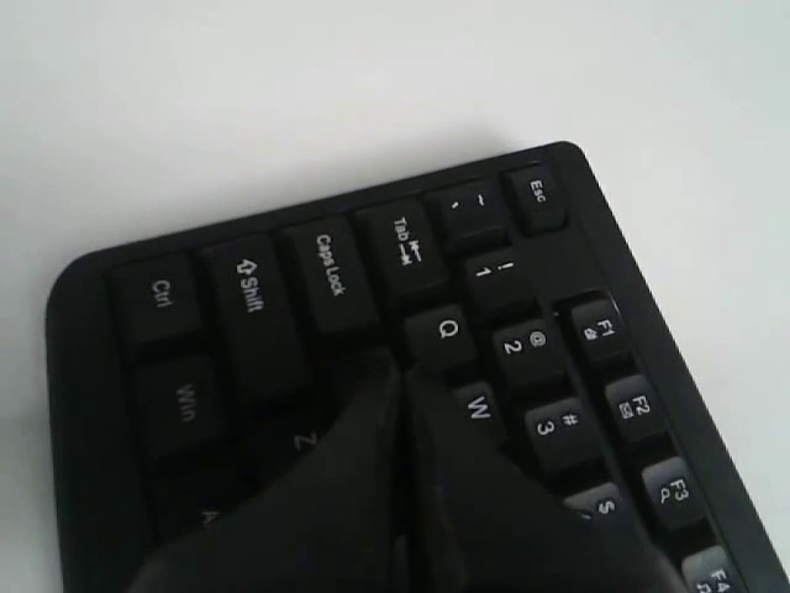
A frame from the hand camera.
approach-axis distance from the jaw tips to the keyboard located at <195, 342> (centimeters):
1.9
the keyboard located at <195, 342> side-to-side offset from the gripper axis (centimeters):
left: 4.5
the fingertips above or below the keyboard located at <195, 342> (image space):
below
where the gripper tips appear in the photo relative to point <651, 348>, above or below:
below
